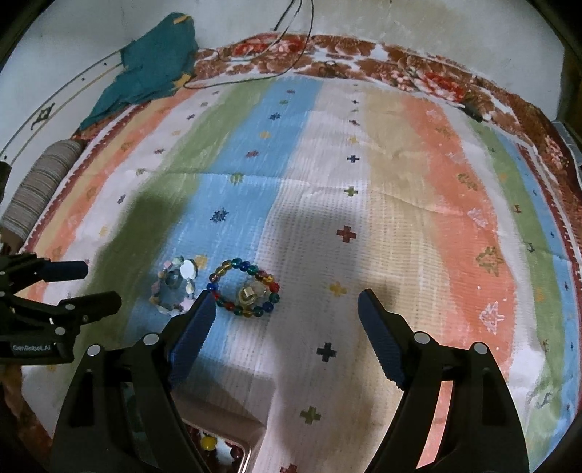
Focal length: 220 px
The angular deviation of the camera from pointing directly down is 32 degrees.
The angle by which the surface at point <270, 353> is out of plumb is 90 degrees.
